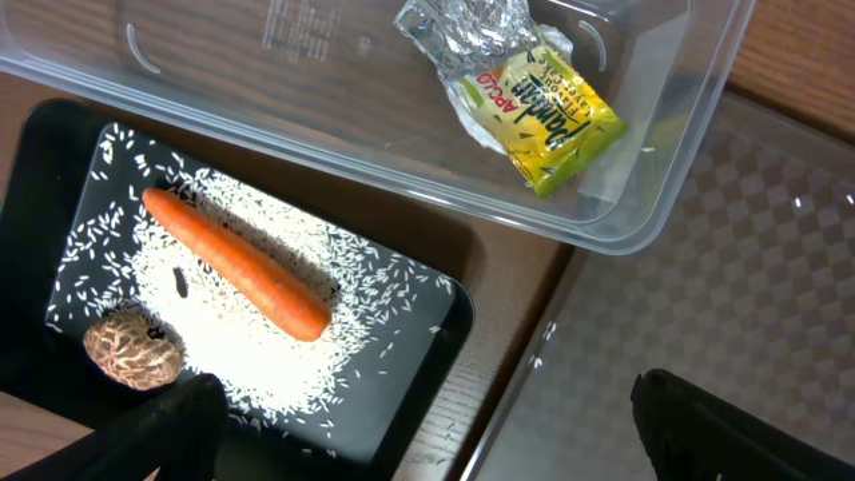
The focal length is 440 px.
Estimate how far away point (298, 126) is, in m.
0.27
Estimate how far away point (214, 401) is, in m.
0.09
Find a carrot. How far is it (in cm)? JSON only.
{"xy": [283, 298], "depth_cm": 26.1}
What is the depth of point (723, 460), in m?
0.07
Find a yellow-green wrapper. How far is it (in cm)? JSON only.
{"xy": [536, 104], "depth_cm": 23.1}
